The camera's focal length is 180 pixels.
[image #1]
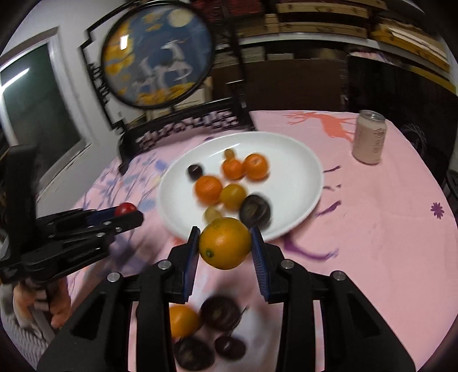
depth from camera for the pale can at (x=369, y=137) 219 mm
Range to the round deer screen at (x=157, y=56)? 311 mm
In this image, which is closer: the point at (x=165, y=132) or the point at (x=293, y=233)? the point at (x=293, y=233)
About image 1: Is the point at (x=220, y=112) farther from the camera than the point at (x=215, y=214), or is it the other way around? the point at (x=220, y=112)
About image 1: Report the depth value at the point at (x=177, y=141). 477 mm
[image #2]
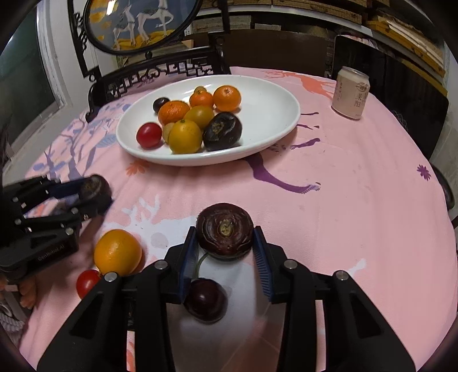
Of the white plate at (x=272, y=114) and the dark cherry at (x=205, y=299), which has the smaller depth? the dark cherry
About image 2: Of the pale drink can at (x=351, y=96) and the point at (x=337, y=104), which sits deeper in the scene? the point at (x=337, y=104)
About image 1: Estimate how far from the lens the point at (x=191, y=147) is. 433 mm
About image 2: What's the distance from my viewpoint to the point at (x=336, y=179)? 157 mm
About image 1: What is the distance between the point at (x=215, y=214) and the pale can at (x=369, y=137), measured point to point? 283 mm
